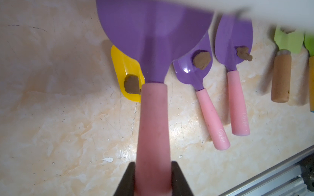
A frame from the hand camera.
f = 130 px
Give me the depth of the yellow trowel seen at [127, 72].
[A] 0.062 m [B] 0.110 m [C] 0.348 m [D] 0.195 m
[D] 0.195 m
What distance separates the point at [298, 176] from the camera?
[A] 0.299 m [B] 0.527 m
[A] 0.299 m
Please tell me the depth of the point at [261, 104] as seen from the camera.
[A] 0.260 m [B] 0.457 m
[A] 0.260 m
More than 0.5 m between the camera and the point at [211, 49]?
[A] Yes [B] No
[B] No
Ranking the point at [67, 25] and the point at [146, 195] by distance from the camera, which comes out farther?
[A] the point at [67, 25] [B] the point at [146, 195]
[A] the point at [67, 25]
Where along the depth axis is the point at [74, 10], counting from the camera?
[A] 0.276 m [B] 0.078 m [C] 0.182 m [D] 0.119 m
[C] 0.182 m
What's the camera depth reading for the point at [25, 138]?
[A] 0.269 m [B] 0.188 m
[B] 0.188 m
